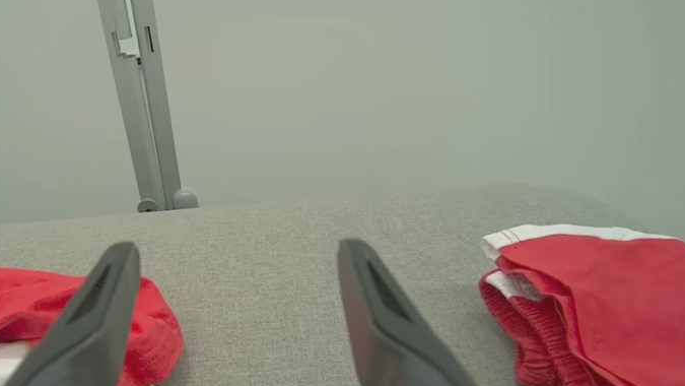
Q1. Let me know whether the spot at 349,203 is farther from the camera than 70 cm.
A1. No.

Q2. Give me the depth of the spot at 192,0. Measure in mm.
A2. 673 mm.

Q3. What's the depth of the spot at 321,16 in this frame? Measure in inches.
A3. 28.1 in.

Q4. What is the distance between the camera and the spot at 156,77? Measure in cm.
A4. 70.7 cm.

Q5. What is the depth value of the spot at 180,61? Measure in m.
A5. 0.704 m.

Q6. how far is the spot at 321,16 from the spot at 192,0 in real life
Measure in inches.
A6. 7.0 in.

